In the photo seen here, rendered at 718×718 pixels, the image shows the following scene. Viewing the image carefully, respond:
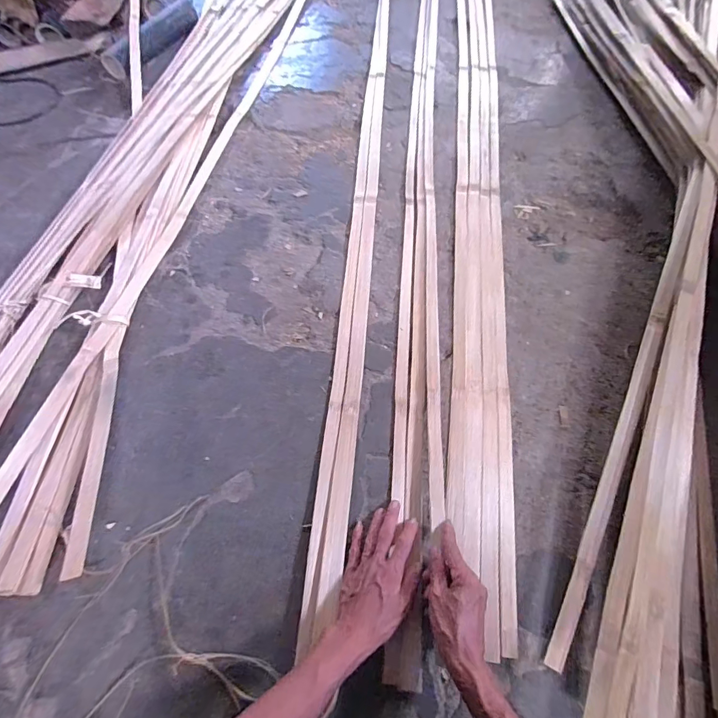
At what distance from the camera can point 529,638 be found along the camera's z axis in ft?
1.660

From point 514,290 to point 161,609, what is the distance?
754 millimetres

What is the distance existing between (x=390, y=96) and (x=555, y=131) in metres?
0.436

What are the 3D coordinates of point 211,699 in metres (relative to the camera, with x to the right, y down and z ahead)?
(-0.178, 0.412, 0.506)

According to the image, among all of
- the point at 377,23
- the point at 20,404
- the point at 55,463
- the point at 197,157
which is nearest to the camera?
the point at 55,463

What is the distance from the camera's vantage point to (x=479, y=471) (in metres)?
0.605

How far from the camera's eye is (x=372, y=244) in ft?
2.732

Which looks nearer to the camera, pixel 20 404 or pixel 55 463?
pixel 55 463

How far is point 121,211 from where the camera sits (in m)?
0.871

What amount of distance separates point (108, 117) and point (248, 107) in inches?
14.42

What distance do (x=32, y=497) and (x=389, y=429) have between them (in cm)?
53.4

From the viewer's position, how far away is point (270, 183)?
942 millimetres

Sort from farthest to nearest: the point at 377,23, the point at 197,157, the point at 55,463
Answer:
the point at 377,23 → the point at 197,157 → the point at 55,463

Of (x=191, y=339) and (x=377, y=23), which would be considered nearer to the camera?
(x=191, y=339)

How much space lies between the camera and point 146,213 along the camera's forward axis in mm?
878

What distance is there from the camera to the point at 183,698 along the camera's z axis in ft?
1.660

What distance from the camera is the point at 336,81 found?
3.705ft

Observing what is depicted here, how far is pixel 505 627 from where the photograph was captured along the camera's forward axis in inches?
20.10

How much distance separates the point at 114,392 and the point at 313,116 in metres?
0.849

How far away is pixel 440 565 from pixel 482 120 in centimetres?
101.3

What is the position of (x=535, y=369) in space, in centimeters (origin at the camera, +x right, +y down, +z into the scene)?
(30.2, 1.7, 67.6)

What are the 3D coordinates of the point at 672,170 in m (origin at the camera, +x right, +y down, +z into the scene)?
(0.686, -0.413, 0.848)

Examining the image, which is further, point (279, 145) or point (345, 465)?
point (279, 145)
